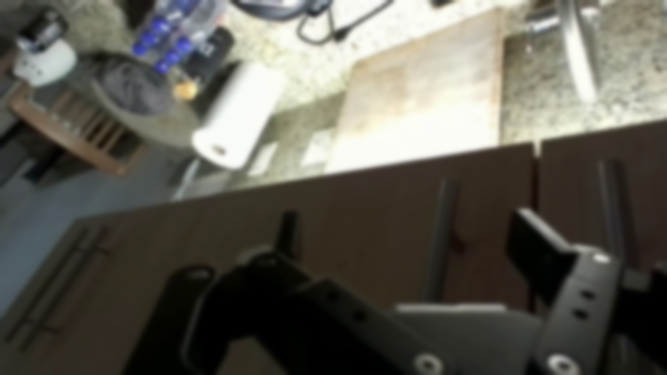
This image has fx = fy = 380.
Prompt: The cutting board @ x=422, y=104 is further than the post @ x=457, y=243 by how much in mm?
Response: 526 millimeters

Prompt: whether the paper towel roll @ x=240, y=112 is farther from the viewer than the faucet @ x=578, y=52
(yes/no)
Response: yes

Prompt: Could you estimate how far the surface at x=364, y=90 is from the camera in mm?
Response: 934 millimeters

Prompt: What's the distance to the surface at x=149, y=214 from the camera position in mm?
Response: 627 millimeters

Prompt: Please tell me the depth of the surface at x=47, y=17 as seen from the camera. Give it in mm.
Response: 995 millimeters

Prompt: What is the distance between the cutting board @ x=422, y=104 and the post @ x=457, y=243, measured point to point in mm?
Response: 574 millimeters

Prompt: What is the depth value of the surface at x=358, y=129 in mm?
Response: 872 millimeters

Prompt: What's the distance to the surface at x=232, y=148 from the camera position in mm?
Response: 1033 millimeters

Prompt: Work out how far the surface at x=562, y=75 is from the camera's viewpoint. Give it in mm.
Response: 691 millimeters

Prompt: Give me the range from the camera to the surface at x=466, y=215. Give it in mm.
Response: 277 millimeters

